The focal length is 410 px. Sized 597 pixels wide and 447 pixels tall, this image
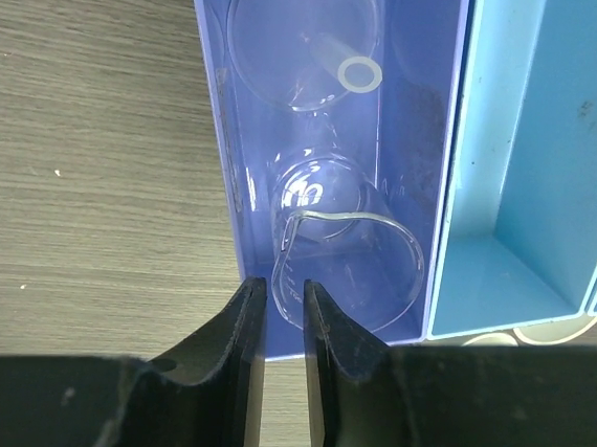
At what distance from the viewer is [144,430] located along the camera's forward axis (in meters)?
0.035

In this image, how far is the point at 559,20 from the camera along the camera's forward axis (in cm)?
17.7

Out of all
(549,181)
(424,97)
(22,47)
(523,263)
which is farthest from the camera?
(523,263)

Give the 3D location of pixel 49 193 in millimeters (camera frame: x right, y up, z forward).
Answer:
(-120, 15, 196)

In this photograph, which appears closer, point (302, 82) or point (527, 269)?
point (302, 82)

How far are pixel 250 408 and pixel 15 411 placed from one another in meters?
0.062

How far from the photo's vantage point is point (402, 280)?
0.187m

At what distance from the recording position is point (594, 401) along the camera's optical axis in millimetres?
32

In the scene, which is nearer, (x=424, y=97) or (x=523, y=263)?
(x=424, y=97)

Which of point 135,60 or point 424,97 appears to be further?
point 135,60

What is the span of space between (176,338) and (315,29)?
0.189 metres

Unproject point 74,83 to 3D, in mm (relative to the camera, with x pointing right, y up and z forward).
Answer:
(-96, 60, 175)

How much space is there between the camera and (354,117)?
198mm

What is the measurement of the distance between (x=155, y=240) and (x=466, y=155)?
0.556 feet

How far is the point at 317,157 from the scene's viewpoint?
205 mm

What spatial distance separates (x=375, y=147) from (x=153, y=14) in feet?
0.376

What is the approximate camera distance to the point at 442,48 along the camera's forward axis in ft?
0.414

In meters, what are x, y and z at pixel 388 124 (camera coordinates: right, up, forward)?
(0.040, 0.045, 0.188)

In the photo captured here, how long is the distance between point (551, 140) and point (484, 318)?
0.087m

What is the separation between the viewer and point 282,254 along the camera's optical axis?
0.724ft

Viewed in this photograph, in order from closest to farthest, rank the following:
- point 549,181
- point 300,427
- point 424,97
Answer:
point 424,97 → point 549,181 → point 300,427

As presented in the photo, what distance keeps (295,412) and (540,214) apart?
0.214 m

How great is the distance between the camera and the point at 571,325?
0.865 ft
